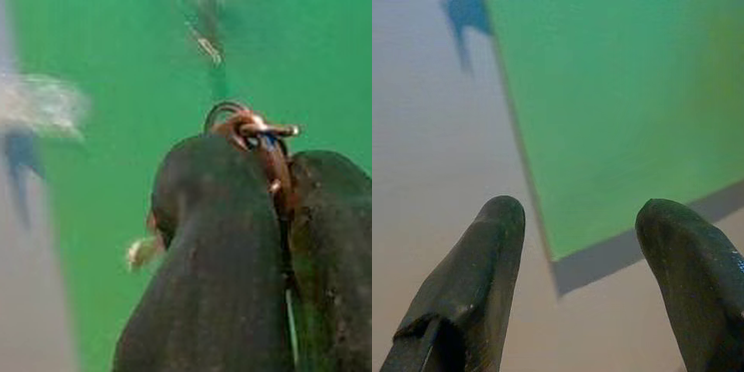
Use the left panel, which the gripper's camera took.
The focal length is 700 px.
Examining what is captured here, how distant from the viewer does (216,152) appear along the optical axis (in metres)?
0.090

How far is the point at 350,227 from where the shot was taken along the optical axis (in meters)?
0.073

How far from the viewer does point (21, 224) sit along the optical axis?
34.6 cm

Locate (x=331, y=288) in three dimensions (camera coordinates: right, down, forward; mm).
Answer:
(14, 10, 68)

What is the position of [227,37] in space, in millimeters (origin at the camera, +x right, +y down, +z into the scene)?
(15, -52, 242)

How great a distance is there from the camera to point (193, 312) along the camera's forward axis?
6.4 centimetres

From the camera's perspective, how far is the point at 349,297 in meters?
0.066

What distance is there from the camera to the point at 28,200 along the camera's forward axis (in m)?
0.335

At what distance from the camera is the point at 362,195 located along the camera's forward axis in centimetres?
8.0

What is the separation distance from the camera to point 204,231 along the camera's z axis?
7.2 centimetres

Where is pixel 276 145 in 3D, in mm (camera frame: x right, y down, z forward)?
(14, -6, 104)

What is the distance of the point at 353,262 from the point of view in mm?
68
